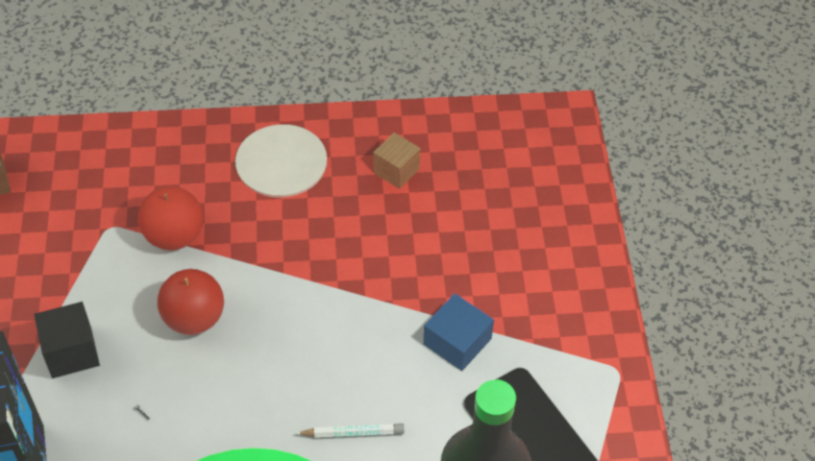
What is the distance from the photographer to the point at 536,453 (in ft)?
4.27

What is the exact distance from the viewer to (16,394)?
1.19 m

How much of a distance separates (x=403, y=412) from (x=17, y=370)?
1.232 ft

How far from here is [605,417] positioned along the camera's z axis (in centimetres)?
133.6

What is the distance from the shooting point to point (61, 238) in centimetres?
145.5

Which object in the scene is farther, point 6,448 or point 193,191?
point 193,191

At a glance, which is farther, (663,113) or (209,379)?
(663,113)

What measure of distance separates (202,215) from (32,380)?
246 mm

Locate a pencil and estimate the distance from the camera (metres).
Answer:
[354, 430], 1.311 metres

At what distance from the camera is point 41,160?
1.52 meters

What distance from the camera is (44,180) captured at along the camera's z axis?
1502 millimetres

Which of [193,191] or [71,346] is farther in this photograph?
[193,191]

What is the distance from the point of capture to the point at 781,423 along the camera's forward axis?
2384 mm

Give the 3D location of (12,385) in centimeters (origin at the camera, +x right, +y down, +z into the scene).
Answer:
(-34.9, 13.7, 117.3)

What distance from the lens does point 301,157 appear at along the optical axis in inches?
59.91

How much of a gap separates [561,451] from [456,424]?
0.11m

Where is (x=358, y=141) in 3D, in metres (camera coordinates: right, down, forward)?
(-0.057, -0.103, 1.543)

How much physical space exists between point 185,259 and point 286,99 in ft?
4.63
